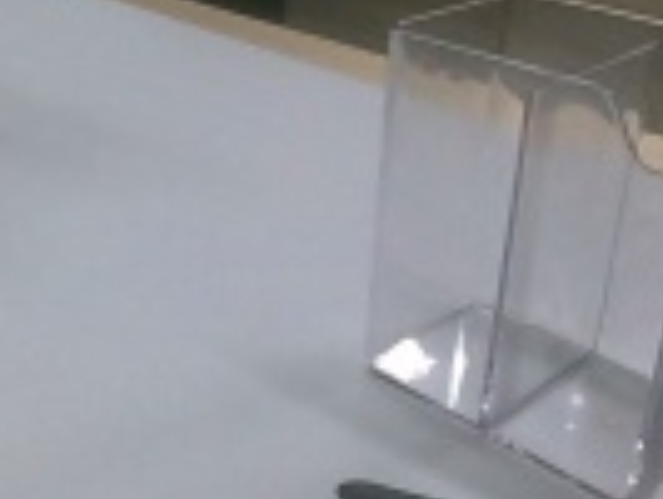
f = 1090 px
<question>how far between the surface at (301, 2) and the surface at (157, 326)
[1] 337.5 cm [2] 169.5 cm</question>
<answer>[2] 169.5 cm</answer>
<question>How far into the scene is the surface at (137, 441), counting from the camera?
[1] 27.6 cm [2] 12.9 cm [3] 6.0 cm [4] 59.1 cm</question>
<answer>[1] 27.6 cm</answer>
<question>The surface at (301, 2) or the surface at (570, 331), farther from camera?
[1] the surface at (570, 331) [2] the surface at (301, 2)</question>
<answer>[2] the surface at (301, 2)</answer>
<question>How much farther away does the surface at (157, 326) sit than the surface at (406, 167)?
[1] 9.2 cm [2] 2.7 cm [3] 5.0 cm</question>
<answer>[3] 5.0 cm</answer>
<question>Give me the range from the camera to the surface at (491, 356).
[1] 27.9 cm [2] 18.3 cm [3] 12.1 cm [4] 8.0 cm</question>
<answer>[1] 27.9 cm</answer>
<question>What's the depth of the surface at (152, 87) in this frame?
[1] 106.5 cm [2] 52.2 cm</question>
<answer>[2] 52.2 cm</answer>
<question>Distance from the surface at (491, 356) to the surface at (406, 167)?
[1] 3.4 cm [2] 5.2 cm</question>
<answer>[2] 5.2 cm</answer>
